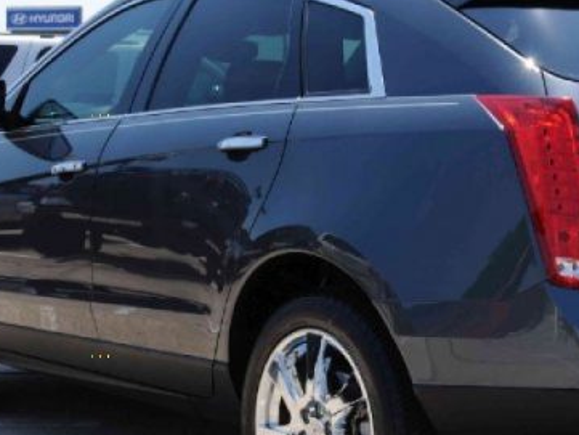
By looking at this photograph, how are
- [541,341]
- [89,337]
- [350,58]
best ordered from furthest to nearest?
1. [89,337]
2. [350,58]
3. [541,341]

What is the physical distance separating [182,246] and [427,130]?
1.16 metres

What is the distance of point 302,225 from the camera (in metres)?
4.54

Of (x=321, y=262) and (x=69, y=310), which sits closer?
(x=321, y=262)

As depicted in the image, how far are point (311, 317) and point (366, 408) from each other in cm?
31

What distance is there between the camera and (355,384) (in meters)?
4.50

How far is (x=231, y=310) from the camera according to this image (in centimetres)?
491

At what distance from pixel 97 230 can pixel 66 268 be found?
290 millimetres

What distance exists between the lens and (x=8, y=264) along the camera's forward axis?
6.26 m

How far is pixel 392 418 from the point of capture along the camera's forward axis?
13.9ft

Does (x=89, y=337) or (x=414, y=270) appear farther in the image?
(x=89, y=337)

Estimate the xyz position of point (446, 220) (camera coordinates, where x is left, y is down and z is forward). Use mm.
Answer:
(-413, 8, 4163)

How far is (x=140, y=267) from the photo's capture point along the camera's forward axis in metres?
5.39

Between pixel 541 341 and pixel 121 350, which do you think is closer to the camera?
pixel 541 341

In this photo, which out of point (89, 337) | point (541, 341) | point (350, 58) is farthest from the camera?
point (89, 337)

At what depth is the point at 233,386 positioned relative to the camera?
504cm

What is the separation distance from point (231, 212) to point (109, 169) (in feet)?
2.83

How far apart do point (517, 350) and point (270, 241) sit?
3.12 feet

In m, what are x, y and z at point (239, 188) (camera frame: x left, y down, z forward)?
(0.15, -0.09, 4.88)

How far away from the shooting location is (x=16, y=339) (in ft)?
20.7

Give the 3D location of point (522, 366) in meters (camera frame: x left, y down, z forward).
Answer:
(-0.59, 0.38, 4.02)

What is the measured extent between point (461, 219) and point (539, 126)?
0.32m

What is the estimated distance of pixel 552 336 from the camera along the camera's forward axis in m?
3.98
